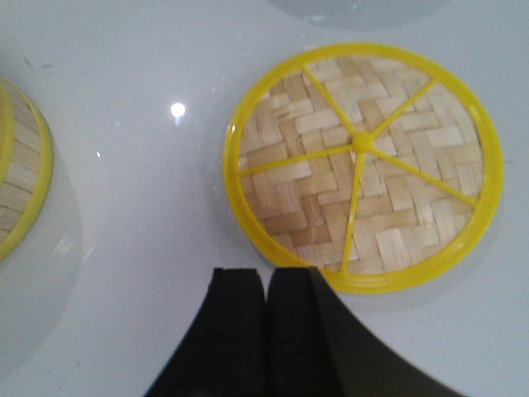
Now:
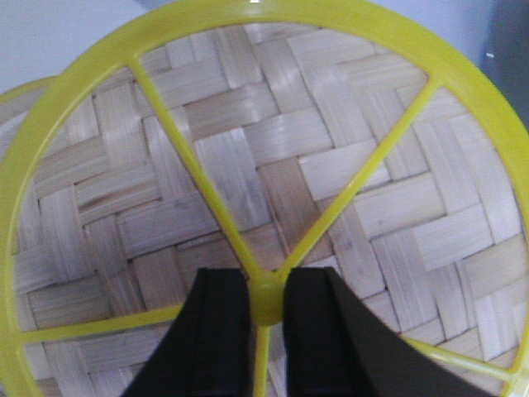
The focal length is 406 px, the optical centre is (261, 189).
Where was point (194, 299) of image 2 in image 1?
on the gripper
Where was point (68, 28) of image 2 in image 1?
out of view
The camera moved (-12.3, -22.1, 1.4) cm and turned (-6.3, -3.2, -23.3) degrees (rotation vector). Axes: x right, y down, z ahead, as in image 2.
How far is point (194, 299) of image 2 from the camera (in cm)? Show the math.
Same point in image 1: it moves with the camera, so can't triangulate
Depth by eye ≈ 9.7 cm
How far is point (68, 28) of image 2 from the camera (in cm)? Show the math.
Same point in image 1: out of view, so can't triangulate
Depth by eye ≈ 41.3 cm
